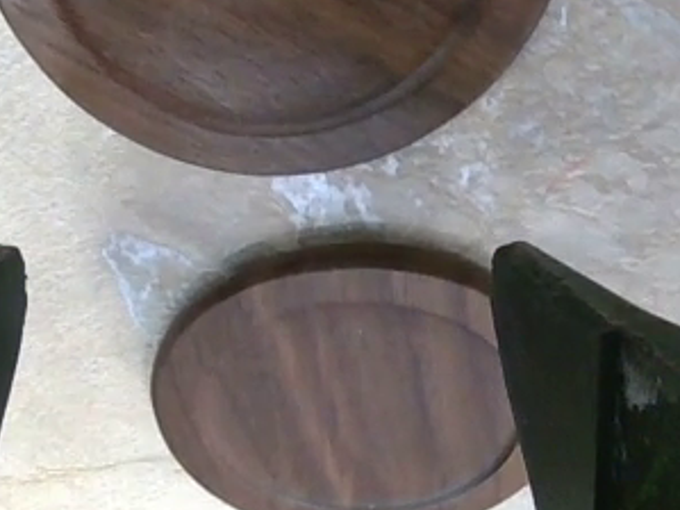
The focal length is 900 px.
Q1. In this picture, how far from the camera is the spot at pixel (619, 269) in mm? Just the number.
A1. 181

Q2. Let me know the depth of the spot at pixel (269, 262). [mm] Just the number.
A2. 177

Q3. Which is nearer to the camera, would you say: the spot at pixel (148, 21) or the spot at pixel (628, 351)?
A3. spot at pixel (628, 351)

Q4. I'd like the distance from the camera to the spot at pixel (37, 196). [mm] Just the number.
A4. 168

Q5. Distance from the spot at pixel (37, 196) to the spot at pixel (358, 83) in mm? Just the number.
A5. 67

Q6. What's the depth of the spot at pixel (358, 83) in this frame in mm? Just the number.
A6. 145

Q7. What is the distance between the camera and the spot at pixel (603, 231) in mm? Just the number.
A7. 175

Q8. What's the distance between the spot at pixel (603, 231) and the spot at pixel (628, 351) in mm? Just the number.
A8. 78

